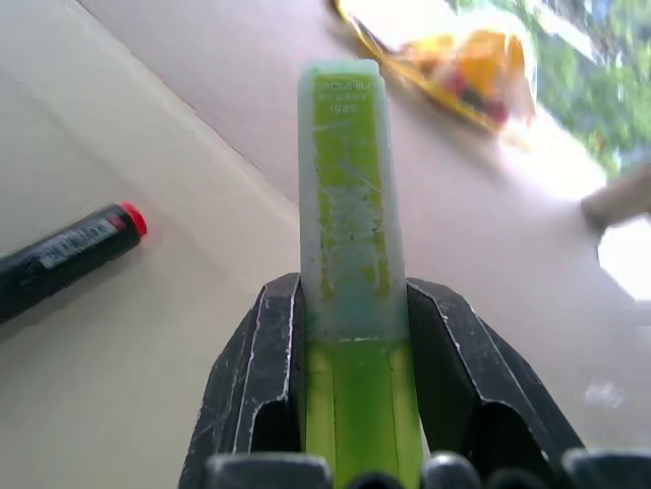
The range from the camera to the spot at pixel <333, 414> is 3 inches.
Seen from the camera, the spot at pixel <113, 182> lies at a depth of 7 inches.
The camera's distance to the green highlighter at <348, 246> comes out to 3 inches.
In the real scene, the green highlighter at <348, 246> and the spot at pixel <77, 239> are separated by 5 inches, point to point.
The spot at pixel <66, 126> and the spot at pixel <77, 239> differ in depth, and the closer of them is the spot at pixel <77, 239>.
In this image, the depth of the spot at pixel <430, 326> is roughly 3 inches.
